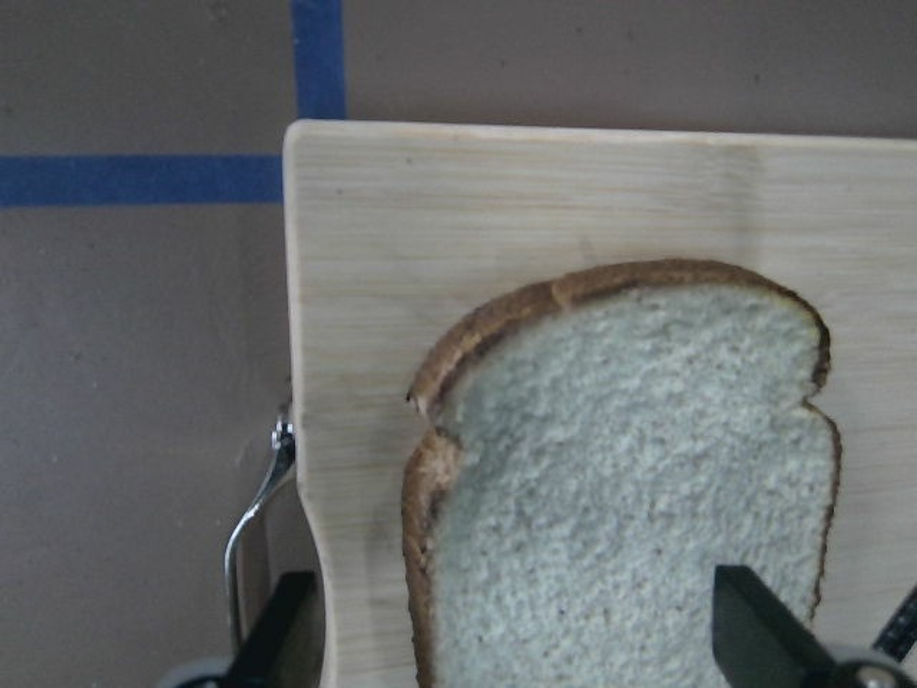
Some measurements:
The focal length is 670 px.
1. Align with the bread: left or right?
right
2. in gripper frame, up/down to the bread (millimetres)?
37 up
